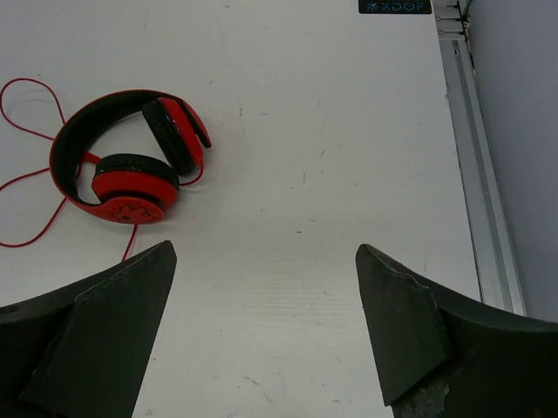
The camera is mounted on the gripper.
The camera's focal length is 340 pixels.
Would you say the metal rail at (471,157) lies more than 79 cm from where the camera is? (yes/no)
no

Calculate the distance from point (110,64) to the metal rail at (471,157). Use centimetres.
about 52.3 cm

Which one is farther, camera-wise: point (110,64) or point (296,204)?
point (110,64)

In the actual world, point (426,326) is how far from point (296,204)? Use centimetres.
about 32.5 cm

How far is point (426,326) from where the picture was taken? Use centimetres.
about 8.1 cm

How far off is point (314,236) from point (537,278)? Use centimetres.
about 23.8 cm

